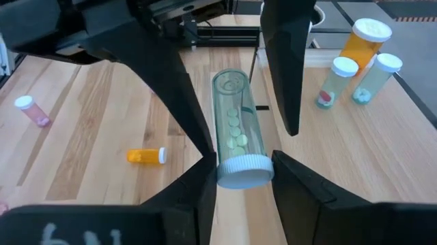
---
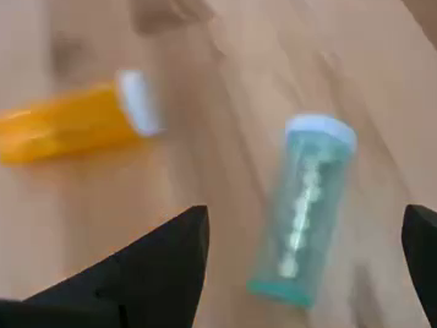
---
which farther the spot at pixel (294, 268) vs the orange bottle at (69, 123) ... the orange bottle at (69, 123)
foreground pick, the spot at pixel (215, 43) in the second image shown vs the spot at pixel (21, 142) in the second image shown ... the spot at pixel (21, 142) in the second image shown
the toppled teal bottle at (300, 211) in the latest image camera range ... 0.149 m
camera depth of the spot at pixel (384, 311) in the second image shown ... 0.130 m
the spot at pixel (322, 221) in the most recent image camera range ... 0.146 m
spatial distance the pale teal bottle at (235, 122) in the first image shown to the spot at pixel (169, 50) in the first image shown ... 0.048 m
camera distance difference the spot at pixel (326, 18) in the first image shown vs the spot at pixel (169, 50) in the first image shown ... 2.389 m
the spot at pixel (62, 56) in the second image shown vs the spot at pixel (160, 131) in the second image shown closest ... the spot at pixel (160, 131) in the second image shown
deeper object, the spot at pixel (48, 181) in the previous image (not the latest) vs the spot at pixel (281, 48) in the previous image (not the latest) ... the spot at pixel (48, 181) in the previous image (not the latest)
